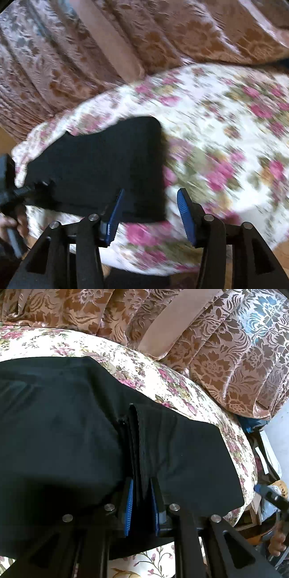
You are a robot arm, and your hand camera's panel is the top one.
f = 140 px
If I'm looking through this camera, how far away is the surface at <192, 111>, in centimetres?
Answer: 31.3 centimetres
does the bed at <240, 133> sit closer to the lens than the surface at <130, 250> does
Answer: no
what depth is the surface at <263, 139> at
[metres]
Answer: 0.195 metres
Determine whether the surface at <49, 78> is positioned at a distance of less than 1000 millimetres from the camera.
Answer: yes
